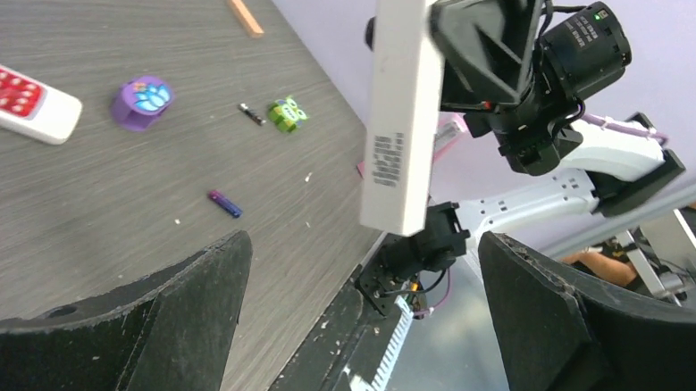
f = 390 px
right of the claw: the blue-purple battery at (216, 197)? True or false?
false
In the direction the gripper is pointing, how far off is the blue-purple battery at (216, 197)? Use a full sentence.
The fingertips would draw level with the blue-purple battery at (216, 197) after a forward move of 201 millimeters.
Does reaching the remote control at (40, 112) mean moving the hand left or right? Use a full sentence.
In this image, the remote control at (40, 112) sits on the gripper's left.
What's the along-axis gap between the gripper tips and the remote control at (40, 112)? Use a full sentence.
Counting only the direction the gripper points, the remote control at (40, 112) is ahead of the jaw tips by 188 millimeters.
